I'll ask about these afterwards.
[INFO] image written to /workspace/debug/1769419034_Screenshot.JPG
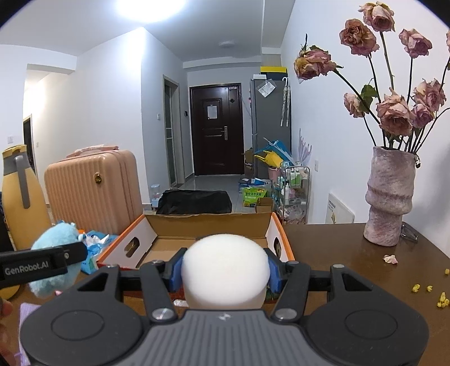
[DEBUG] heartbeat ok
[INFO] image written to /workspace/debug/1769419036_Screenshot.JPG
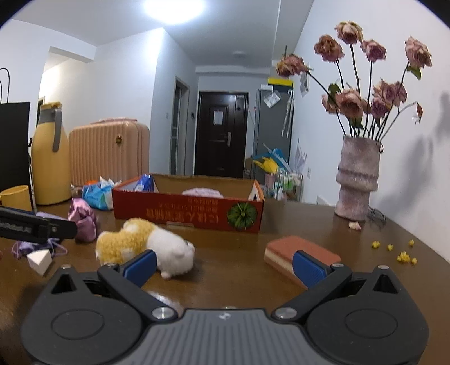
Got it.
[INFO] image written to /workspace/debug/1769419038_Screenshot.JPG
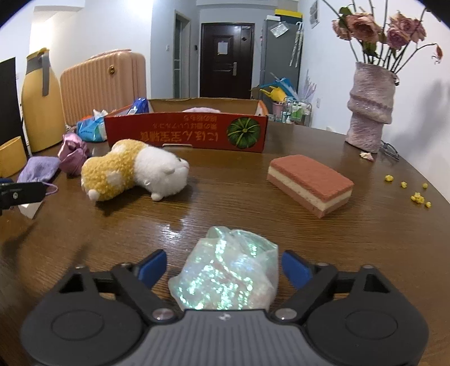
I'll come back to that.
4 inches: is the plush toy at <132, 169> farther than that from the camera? Yes
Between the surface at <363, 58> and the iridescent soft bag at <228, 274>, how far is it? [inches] Approximately 23.3 inches
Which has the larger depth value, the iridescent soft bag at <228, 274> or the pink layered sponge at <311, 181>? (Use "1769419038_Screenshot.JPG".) The pink layered sponge
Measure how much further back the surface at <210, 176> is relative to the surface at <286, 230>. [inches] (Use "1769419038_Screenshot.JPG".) Approximately 3.4 inches
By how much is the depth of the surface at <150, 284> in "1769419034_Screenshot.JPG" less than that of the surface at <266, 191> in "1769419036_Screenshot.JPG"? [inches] 107.2 inches
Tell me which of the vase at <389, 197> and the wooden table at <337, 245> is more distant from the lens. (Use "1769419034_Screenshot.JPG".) The wooden table
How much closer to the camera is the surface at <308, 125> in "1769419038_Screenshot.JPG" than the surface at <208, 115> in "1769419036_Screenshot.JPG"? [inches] 109.2 inches
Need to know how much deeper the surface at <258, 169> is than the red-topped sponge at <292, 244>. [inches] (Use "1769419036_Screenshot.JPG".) Approximately 109.4 inches
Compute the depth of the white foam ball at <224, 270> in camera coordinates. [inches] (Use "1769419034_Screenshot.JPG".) Approximately 4.1 inches
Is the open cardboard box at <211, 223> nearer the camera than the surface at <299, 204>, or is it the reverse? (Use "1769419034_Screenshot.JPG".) The open cardboard box at <211, 223>
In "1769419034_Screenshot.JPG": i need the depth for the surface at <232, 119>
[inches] Approximately 175.5 inches
